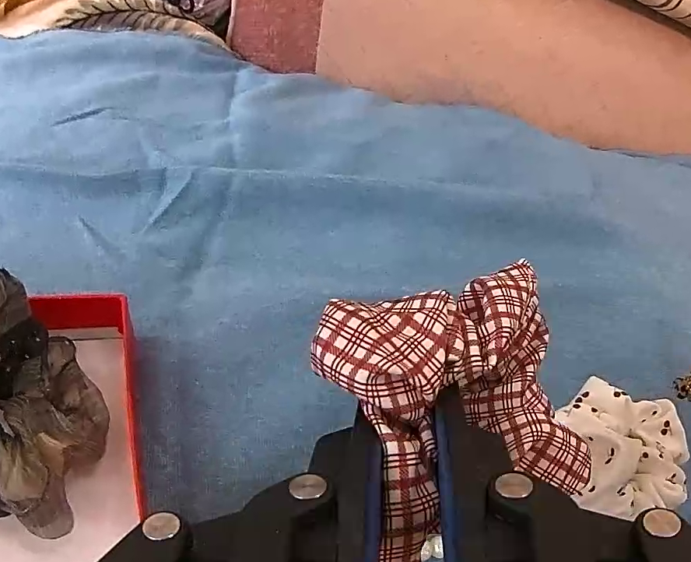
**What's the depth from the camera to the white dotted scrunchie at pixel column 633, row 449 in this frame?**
0.169 m

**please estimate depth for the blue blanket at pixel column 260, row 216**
0.285 m

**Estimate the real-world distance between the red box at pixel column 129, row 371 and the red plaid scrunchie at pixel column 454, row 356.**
0.136 m

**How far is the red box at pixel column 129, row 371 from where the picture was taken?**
0.179 m

